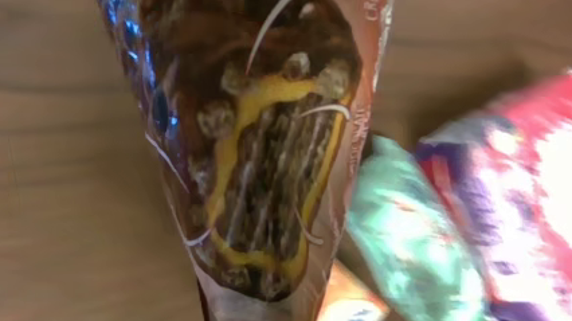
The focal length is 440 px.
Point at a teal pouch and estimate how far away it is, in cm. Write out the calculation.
Location: (419, 257)
Edge pixels: (372, 273), (453, 223)
Size in the image = √((453 - 372)² + (273 - 223)²) = 95 px
Actual size ≈ 5.1 cm
Depth = focal length · actual size / size in the image = 440 · 5.1 / 95 = 23.6 cm
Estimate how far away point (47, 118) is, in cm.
22.7
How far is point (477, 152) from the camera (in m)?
0.243
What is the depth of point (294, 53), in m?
0.070
